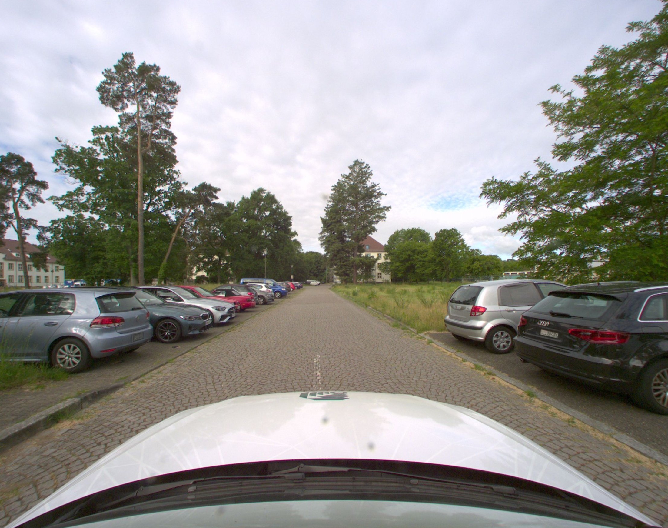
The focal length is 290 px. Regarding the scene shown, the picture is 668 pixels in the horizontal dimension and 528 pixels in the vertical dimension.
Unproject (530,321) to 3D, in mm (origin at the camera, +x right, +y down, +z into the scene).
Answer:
(2901, 852, 4481)

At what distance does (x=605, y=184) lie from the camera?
8.75 metres

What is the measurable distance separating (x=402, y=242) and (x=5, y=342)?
77.4 metres

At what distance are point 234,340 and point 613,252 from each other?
32.2 ft

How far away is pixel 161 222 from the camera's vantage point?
1939 inches

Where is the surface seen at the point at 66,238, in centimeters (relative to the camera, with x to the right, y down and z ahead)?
(-5675, -534, 5954)

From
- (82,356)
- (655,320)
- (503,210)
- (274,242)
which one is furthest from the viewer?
(274,242)

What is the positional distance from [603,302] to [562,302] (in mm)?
1259

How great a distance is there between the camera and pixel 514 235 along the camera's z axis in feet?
29.8

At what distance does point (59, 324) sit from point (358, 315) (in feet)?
32.9

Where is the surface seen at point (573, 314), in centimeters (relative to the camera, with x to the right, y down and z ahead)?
(307, 65, 393)

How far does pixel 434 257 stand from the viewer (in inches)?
2592

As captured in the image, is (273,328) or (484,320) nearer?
(484,320)

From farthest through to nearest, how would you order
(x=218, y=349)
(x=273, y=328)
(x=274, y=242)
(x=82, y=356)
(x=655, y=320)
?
(x=274, y=242) > (x=273, y=328) > (x=218, y=349) > (x=82, y=356) > (x=655, y=320)

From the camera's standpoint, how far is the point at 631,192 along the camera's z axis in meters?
9.25

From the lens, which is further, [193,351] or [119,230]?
[119,230]

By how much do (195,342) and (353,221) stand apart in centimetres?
6422

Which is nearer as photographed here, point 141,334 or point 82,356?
point 82,356

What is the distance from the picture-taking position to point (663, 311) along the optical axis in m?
3.61

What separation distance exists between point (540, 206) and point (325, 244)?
60.5 meters

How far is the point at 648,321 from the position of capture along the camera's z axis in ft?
11.7

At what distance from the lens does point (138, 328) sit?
5767 millimetres

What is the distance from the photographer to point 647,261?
814 cm
